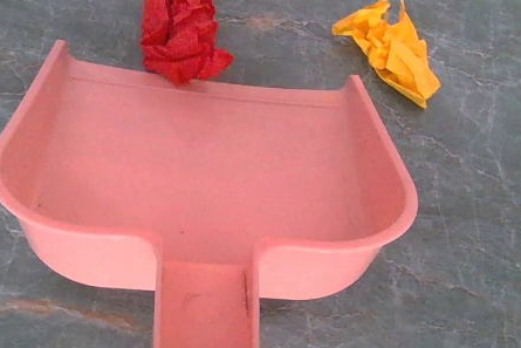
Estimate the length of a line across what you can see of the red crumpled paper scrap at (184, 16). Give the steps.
Real span ~ 3.4 cm
Opposite edges: (142, 26), (215, 10)
Apparent span = sqrt((215 - 142)**2 + (26 - 10)**2) = 75 px
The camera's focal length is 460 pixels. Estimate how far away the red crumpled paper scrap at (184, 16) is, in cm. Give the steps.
Distance from the camera = focal length * real span / apparent span = 460 * 3.4 / 75 = 20.9 cm
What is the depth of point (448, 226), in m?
0.22
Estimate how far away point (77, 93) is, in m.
0.20
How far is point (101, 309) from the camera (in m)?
0.18
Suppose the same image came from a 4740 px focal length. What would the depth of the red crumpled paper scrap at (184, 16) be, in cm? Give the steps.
Distance from the camera = focal length * real span / apparent span = 4740 * 3.4 / 75 = 214.9 cm
